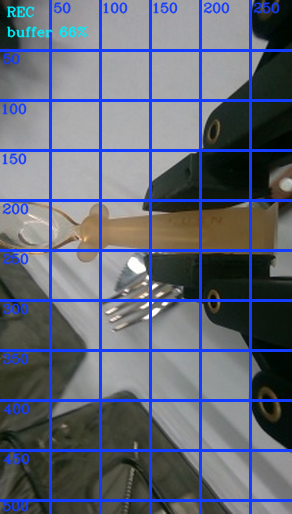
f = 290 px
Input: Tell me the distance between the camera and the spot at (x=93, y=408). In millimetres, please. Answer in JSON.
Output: {"result_mm": 145}
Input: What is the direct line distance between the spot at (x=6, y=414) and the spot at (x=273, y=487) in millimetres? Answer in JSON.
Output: {"result_mm": 147}
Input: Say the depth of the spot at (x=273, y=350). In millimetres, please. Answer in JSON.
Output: {"result_mm": 63}
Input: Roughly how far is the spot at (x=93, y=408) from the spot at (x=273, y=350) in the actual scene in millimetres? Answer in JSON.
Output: {"result_mm": 114}
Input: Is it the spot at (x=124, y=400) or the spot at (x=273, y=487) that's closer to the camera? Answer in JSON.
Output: {"result": "spot at (x=273, y=487)"}
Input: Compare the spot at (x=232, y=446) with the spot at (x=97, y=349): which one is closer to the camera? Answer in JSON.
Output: {"result": "spot at (x=232, y=446)"}
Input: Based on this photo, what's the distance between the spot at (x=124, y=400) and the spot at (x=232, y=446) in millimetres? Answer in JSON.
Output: {"result_mm": 60}
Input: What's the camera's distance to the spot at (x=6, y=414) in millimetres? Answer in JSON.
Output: {"result_mm": 168}
